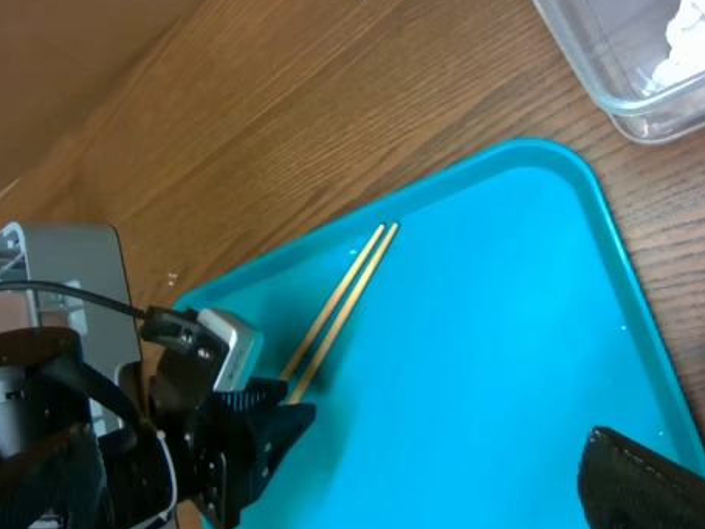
depth from camera for the surface at <301, 227>
(Unit: inches) A rough figure will do. Write numbers in words.
Answer:
Seventeen inches.
How far back from the lens is the surface at <68, 73>? (Unit: inches) A rough figure will do. Write numbers in words.
Answer:
Twenty-two inches.
Looking at this photo, what's the depth of the surface at <431, 152>? (Unit: inches) A rough figure will do. Write numbers in words.
Answer:
Fifteen inches.
Is the surface at <498, 36> less than 9 inches away from where the picture was taken? Return a boolean.
Answer:
False
